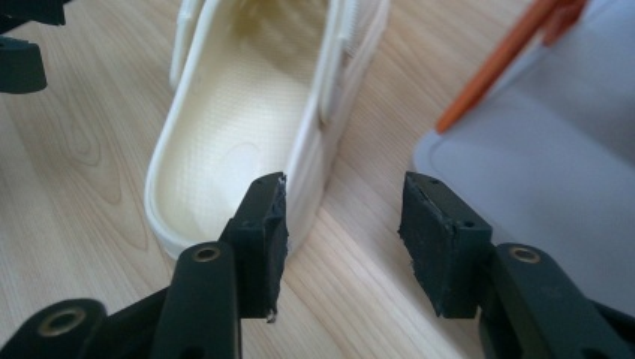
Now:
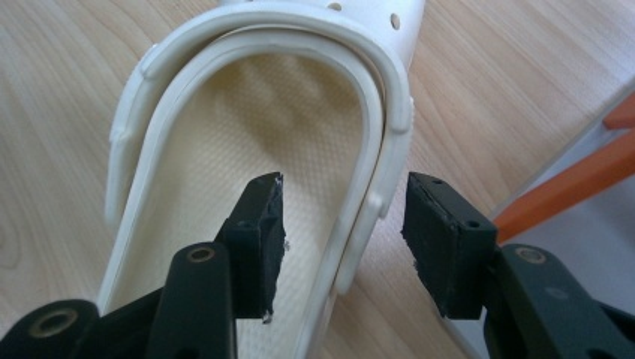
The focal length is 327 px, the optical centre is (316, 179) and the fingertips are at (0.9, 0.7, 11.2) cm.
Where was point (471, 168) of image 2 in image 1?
[438, 85]
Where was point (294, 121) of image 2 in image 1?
[297, 51]
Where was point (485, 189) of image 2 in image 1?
[451, 98]
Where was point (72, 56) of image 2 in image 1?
[140, 34]
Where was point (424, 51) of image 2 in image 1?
[399, 12]
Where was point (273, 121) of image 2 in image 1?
[282, 52]
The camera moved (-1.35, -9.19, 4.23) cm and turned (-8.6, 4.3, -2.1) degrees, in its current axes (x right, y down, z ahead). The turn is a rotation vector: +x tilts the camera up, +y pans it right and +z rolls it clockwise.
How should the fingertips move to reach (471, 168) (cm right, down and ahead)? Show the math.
In image 1: (438, 85)
Lens distortion: small
With the camera's turn undone = (438, 85) rotated by (8.6, -4.3, 2.1) degrees = (421, 37)
Shift in y = 37 - 168 = -131 px
Pixels from centre = 37 - 179 = -142 px
Depth = (focal length · move down - pixels from centre · move ahead) / shift = (327 · (-9.19) - (-142) · 4.23) / (-131) = (-3005.13 - (-600.66)) / (-131) = -2404.47 / (-131) = 18.4 cm
Right of the camera = (x - centre x) · depth / focal length = (471 - 316) · 18.4 / 327 = 8.7 cm
Down from the camera = (y - centre y) · depth / focal length = (168 - 179) · 18.4 / 327 = -0.6 cm
Offset = (right, down, depth) - fingertips = (8.7, -0.6, 18.4) - (0.9, 0.7, 11.2) = (7.8, -1.3, 7.2) cm
Would the fingertips close on that exact spot? no
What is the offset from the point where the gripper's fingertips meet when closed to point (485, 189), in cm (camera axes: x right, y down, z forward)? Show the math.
In image 1: (451, 98)
Lens distortion: small
With the camera's turn undone = (451, 98) rotated by (8.6, -4.3, 2.1) degrees = (433, 51)
Shift in y = 51 - 189 = -138 px
Pixels from centre = 51 - 179 = -128 px
Depth = (focal length · move down - pixels from centre · move ahead) / shift = (327 · (-9.19) - (-128) · 4.23) / (-138) = (-3005.13 - (-541.44)) / (-138) = -2463.69 / (-138) = 17.9 cm
Right of the camera = (x - centre x) · depth / focal length = (485 - 316) · 17.9 / 327 = 9.3 cm
Down from the camera = (y - centre y) · depth / focal length = (189 - 179) · 17.9 / 327 = 0.5 cm
Offset = (right, down, depth) - fingertips = (9.3, 0.5, 17.9) - (0.9, 0.7, 11.2) = (8.4, -0.2, 6.7) cm
Would the fingertips close on that exact spot? no
